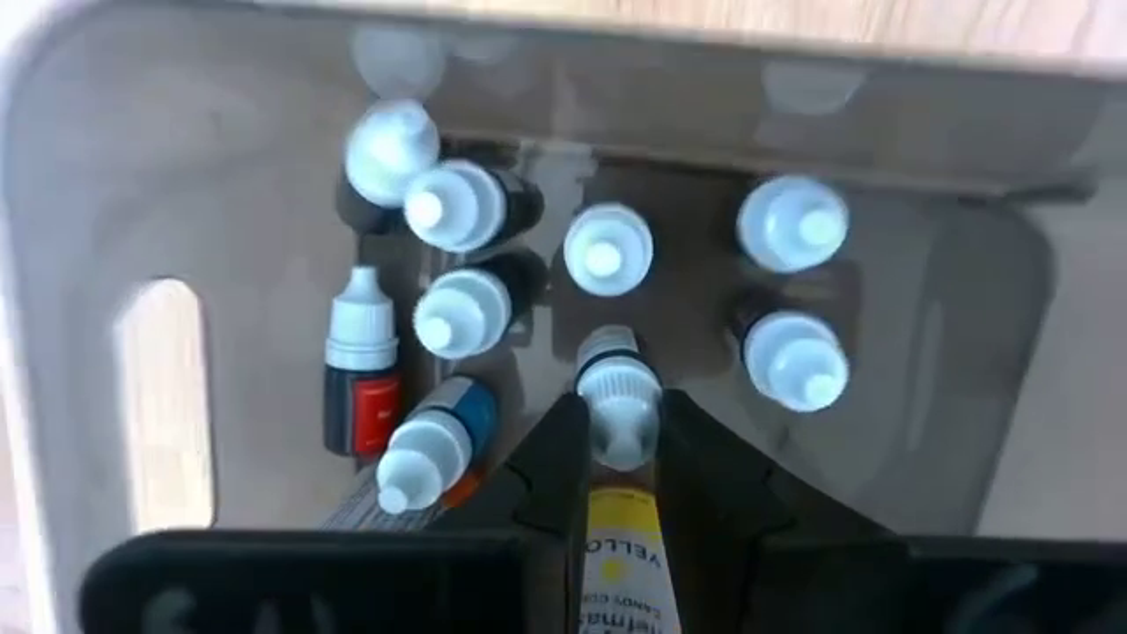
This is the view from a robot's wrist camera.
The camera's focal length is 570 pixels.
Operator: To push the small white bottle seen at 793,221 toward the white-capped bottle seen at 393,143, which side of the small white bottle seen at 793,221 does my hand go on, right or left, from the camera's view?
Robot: right
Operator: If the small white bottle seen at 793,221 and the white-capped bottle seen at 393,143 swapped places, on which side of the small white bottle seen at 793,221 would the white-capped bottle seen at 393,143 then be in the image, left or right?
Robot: right
